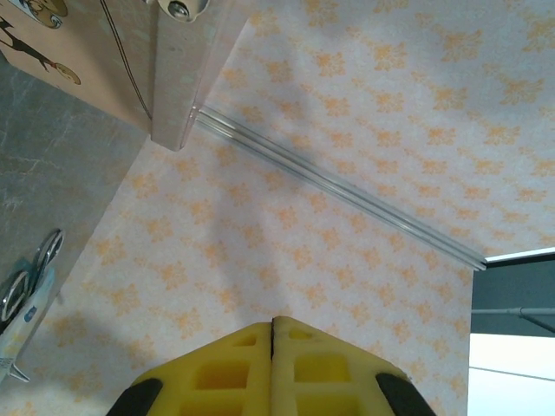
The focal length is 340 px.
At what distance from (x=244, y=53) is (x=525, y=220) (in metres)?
0.703

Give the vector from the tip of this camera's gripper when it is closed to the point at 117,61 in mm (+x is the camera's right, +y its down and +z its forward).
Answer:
(-54, -85, 22)

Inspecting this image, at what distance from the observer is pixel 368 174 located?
78.9 cm

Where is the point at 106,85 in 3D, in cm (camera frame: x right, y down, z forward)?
(-6.7, -4.9, 13.5)

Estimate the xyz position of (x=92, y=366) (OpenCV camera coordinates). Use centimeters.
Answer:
(-30.1, 26.2, 56.3)

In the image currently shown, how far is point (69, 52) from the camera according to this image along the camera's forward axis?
0.123 meters

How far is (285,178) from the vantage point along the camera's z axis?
81.0 centimetres

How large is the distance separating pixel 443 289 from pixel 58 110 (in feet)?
3.116

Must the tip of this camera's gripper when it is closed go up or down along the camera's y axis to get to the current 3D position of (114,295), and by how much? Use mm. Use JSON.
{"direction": "down", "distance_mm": 119}

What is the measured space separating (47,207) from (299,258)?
1.807 feet

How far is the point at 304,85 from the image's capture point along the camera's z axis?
1.998 feet

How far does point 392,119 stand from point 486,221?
39.7 centimetres

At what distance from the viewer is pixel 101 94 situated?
0.475ft

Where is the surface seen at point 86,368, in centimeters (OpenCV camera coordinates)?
(-30.9, 26.4, 55.8)

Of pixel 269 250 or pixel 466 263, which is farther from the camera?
pixel 466 263

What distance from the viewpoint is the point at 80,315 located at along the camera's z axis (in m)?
0.575

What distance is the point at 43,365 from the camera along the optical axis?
537 millimetres

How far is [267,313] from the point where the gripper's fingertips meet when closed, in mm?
641

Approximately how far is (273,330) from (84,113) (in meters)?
0.271

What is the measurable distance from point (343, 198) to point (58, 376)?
674mm

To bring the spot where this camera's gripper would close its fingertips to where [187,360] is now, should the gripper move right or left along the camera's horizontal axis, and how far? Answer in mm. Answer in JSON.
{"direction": "left", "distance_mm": 19}

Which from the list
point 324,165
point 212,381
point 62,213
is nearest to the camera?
point 212,381

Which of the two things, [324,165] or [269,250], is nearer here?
[269,250]

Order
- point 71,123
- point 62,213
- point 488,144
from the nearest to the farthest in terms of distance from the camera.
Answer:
point 71,123 → point 62,213 → point 488,144

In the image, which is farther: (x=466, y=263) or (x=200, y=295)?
(x=466, y=263)

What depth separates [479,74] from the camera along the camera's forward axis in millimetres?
489

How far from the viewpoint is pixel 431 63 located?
0.497 meters
